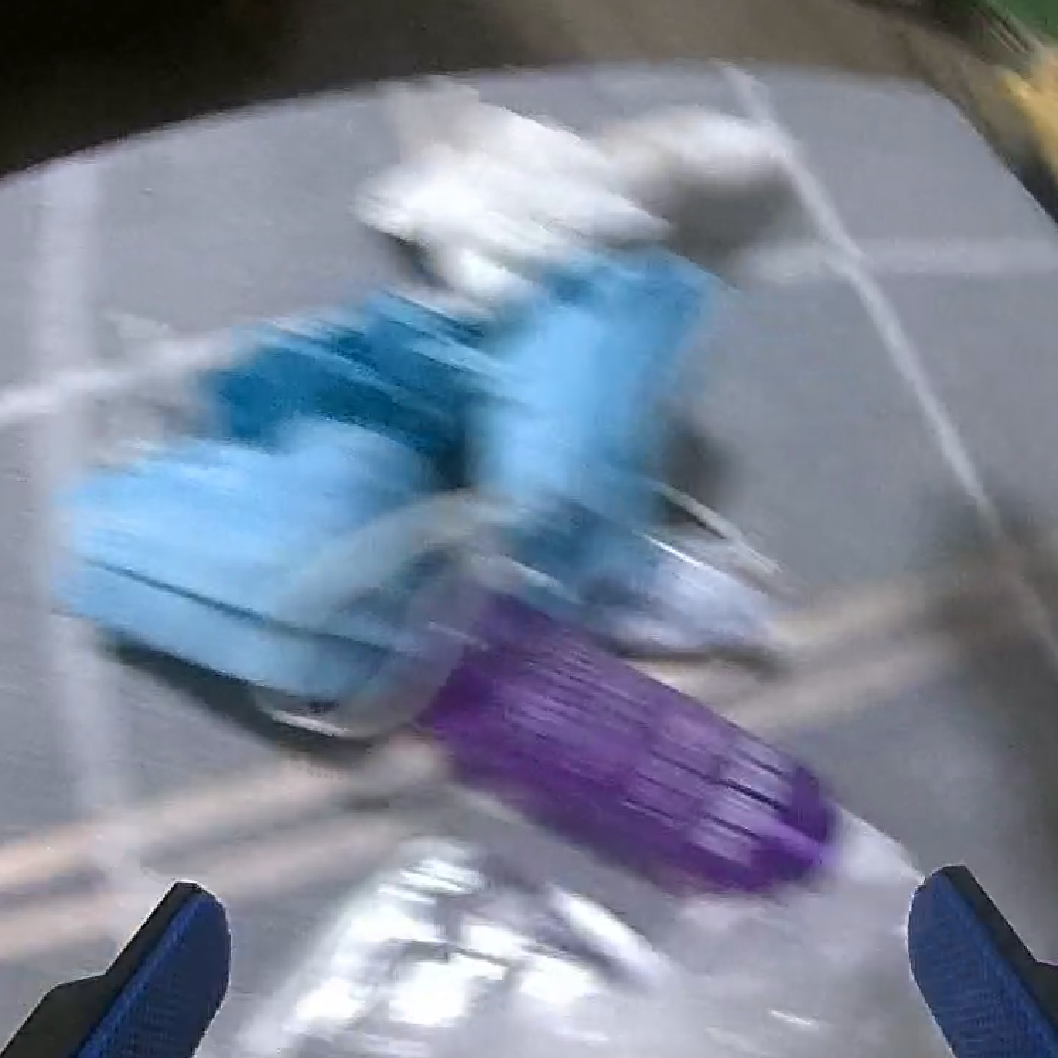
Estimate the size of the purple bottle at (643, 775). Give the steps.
Real size ≈ 8.2 cm
Opposite edges: (456, 666), (810, 873)
Size in the image = √((810 - 456)² + (873 - 666)²) = 410 px
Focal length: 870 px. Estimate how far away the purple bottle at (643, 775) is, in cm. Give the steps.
Depth = focal length × real size / size in the image = 870 × 8.2 / 410 = 17.4 cm
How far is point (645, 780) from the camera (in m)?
0.165
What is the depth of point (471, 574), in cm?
17.4
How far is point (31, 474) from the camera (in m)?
0.186
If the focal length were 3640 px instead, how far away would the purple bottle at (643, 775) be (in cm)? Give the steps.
Depth = focal length × real size / size in the image = 3640 × 8.2 / 410 = 72.8 cm
